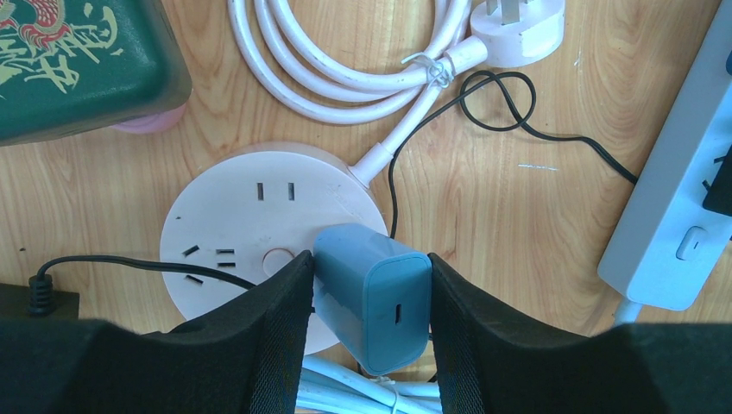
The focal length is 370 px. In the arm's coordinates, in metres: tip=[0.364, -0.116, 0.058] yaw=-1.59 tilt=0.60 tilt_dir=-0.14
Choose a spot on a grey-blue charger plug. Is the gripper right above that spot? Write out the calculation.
Grey-blue charger plug: pixel (372, 272)
Spot straight below the gripper: (370, 257)
Gap right in the picture: about -0.002 m
Gap up in the picture: about 0.011 m (measured parallel to the ground, though from here the point appears below the landing spot)
Picture right, in the arm's axes = (cos(yaw), sin(yaw)) = (cos(-1.59), sin(-1.59)) = (-0.019, -1.000)
Picture up, in the arm's axes = (-sin(yaw), cos(yaw)) = (1.000, -0.019)
Move = gap right * picture right + gap up * picture up = -0.002 * (-0.019, -1.000) + 0.011 * (1.000, -0.019) = (0.011, 0.002) m
New position = tip + move = (0.364, -0.116) + (0.011, 0.002) = (0.375, -0.114) m
Distance to move = sqrt(0.011^2 + 0.002^2) = 0.011 m
Lined up (within 0.02 m)? 0.011 < 0.02, so yes
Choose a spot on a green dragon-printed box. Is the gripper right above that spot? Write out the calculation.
Green dragon-printed box: pixel (95, 72)
Spot straight below the gripper: (370, 257)
Gap right in the picture: about -0.066 m
Gap up in the picture: about 0.065 m
Picture right, in the arm's axes = (cos(yaw), sin(yaw)) = (cos(-1.59), sin(-1.59)) = (-0.019, -1.000)
Picture up, in the arm's axes = (-sin(yaw), cos(yaw)) = (1.000, -0.019)
Move = gap right * picture right + gap up * picture up = -0.066 * (-0.019, -1.000) + 0.065 * (1.000, -0.019) = (0.066, 0.065) m
New position = tip + move = (0.364, -0.116) + (0.066, 0.065) = (0.430, -0.051) m
Distance to move = sqrt(0.066^2 + 0.065^2) = 0.093 m
Lined up (within 0.02 m)? 0.093 >= 0.02, so no
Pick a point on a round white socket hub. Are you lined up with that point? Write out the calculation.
Round white socket hub: pixel (252, 210)
Spot straight below the gripper: (370, 257)
Gap right in the picture: about -0.049 m
Gap up in the picture: about 0.015 m
Picture right, in the arm's axes = (cos(yaw), sin(yaw)) = (cos(-1.59), sin(-1.59)) = (-0.019, -1.000)
Picture up, in the arm's axes = (-sin(yaw), cos(yaw)) = (1.000, -0.019)
Move = gap right * picture right + gap up * picture up = -0.049 * (-0.019, -1.000) + 0.015 * (1.000, -0.019) = (0.016, 0.049) m
New position = tip + move = (0.364, -0.116) + (0.016, 0.049) = (0.380, -0.067) m
Distance to move = sqrt(0.016^2 + 0.049^2) = 0.052 m
Lined up (within 0.02 m)? 0.052 >= 0.02, so no
